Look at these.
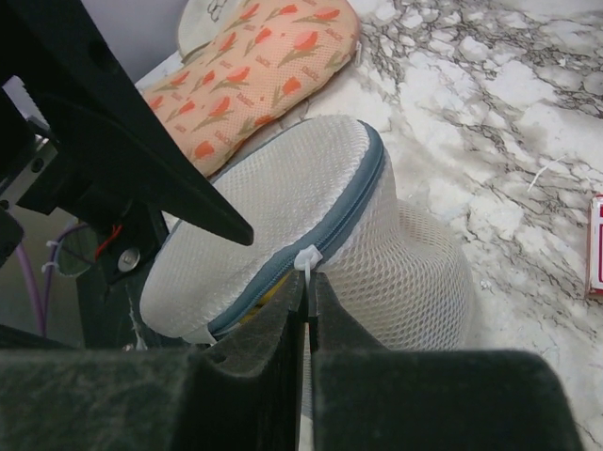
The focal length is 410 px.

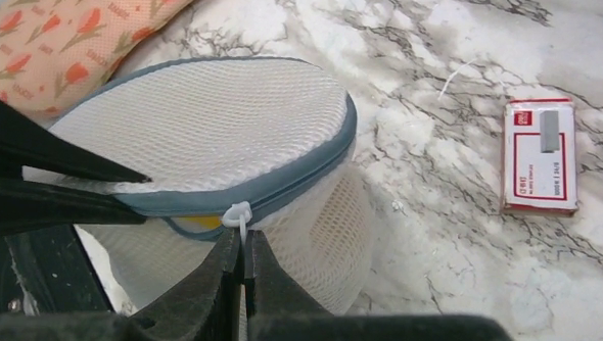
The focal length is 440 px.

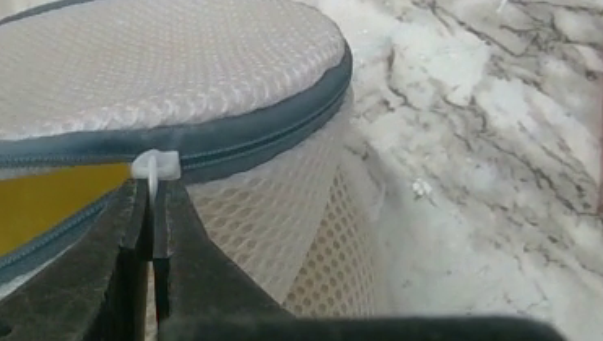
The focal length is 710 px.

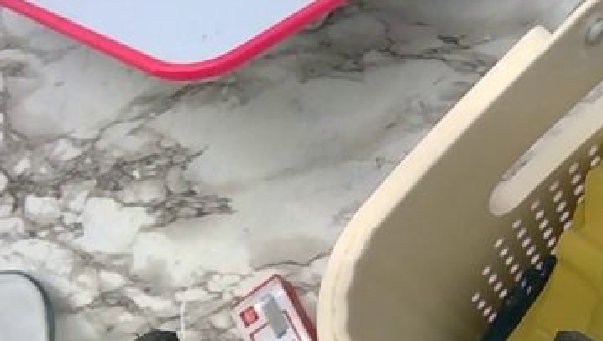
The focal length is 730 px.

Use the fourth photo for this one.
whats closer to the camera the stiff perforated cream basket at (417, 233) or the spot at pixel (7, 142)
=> The stiff perforated cream basket at (417, 233)
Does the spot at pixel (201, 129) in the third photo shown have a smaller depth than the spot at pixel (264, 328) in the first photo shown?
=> No
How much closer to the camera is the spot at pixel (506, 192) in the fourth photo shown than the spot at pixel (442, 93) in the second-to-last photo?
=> 1.7in
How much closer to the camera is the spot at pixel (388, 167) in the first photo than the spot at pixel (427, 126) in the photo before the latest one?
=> 4.7in
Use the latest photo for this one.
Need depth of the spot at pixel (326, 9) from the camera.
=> Approximately 13.0in
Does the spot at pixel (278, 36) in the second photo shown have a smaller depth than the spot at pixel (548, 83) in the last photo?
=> No
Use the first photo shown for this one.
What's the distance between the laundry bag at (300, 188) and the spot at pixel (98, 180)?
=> Approximately 3.2in
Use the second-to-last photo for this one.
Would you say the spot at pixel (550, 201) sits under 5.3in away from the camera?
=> No
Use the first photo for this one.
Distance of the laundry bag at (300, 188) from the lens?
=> Approximately 7.2in
